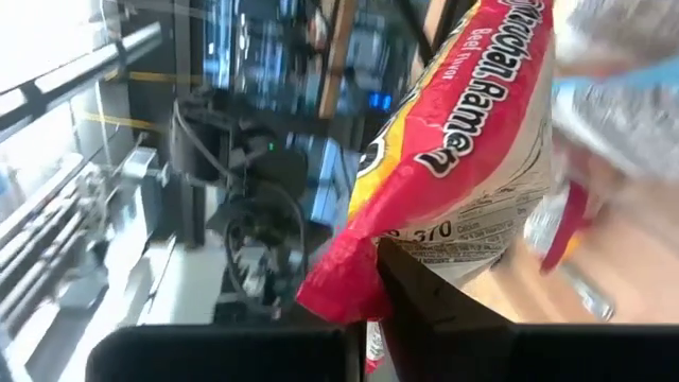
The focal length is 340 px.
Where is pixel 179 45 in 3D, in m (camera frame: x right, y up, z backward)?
(-1.551, 1.431, -3.267)

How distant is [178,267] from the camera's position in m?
4.15

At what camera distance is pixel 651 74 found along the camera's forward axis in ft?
0.60

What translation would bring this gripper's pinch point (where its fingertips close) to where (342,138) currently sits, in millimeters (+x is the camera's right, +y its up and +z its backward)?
(-9, 124, -538)

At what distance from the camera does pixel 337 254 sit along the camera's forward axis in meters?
0.08

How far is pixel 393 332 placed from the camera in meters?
0.08

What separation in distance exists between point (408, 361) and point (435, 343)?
1.7 centimetres

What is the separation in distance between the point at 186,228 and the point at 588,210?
172.20 inches

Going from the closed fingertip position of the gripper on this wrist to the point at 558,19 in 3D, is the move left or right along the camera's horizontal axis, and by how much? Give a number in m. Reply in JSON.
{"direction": "right", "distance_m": 0.138}

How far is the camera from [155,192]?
3927 millimetres

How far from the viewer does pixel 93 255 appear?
371.8cm

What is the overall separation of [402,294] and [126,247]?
4.64 m

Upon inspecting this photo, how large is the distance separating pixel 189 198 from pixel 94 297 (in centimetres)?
139.1

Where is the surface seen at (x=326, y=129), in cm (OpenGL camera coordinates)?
(-2.9, 12.1, -64.6)

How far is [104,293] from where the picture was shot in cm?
369.1

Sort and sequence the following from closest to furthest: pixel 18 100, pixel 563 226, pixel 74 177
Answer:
pixel 563 226
pixel 18 100
pixel 74 177

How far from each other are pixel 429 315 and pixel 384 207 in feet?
0.10

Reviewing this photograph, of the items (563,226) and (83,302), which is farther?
(83,302)

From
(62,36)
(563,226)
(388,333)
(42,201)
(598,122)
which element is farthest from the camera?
(42,201)

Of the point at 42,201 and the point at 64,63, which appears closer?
the point at 64,63

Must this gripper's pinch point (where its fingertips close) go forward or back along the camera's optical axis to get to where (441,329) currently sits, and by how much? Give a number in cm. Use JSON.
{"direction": "back", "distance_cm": 5.4}

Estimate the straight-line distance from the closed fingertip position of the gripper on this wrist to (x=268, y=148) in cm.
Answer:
25.4

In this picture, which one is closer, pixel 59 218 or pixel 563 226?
pixel 563 226

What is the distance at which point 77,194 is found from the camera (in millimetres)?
3492

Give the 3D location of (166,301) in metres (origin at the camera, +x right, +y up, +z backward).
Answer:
(-2.095, -1.283, -4.070)

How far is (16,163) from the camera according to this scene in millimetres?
2890

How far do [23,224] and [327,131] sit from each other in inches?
142.43
